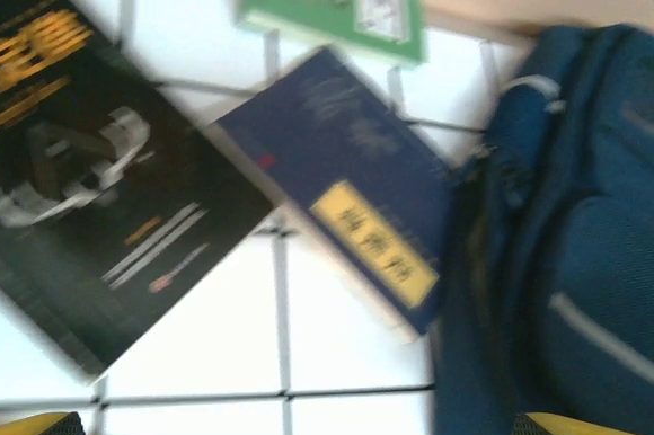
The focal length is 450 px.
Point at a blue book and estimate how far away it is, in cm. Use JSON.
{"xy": [324, 141], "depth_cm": 30.0}
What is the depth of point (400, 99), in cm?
34.6
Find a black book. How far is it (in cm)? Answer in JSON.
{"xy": [79, 188], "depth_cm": 23.9}
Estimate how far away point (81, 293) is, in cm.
22.6
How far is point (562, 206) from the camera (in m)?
0.307
